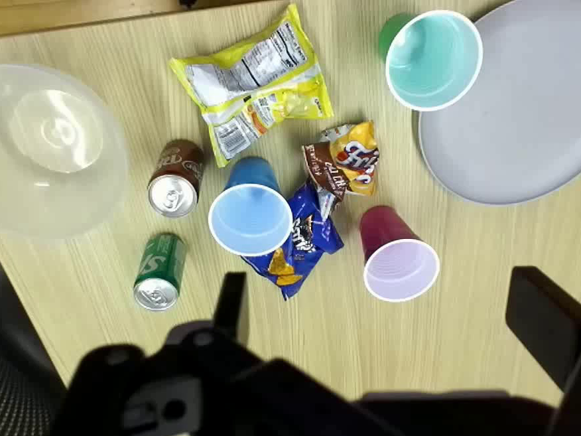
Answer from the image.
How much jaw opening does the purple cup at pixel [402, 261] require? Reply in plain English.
The purple cup at pixel [402, 261] is approximately 0.115 metres in width.
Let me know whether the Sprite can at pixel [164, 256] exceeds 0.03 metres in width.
Yes.
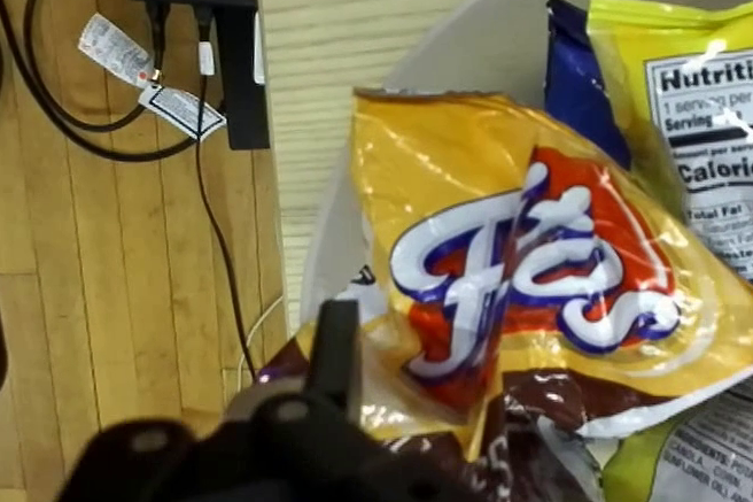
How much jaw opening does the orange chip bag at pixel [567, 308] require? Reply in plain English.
The orange chip bag at pixel [567, 308] is approximately 0.068 metres in width.
